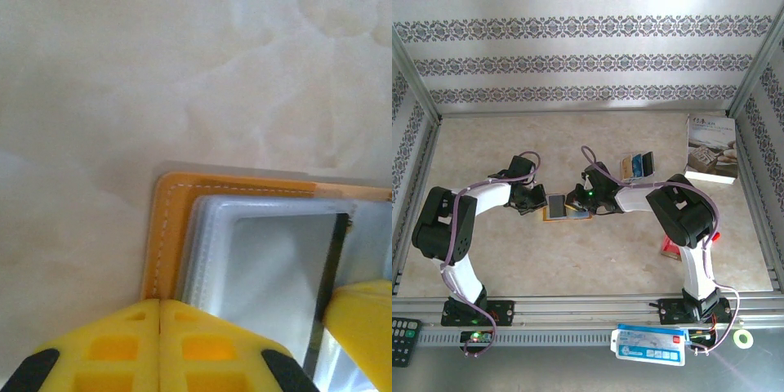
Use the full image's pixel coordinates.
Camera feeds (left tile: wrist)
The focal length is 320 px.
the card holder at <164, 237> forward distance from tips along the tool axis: 0.8 cm
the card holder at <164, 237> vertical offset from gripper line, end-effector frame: up by 2.2 cm
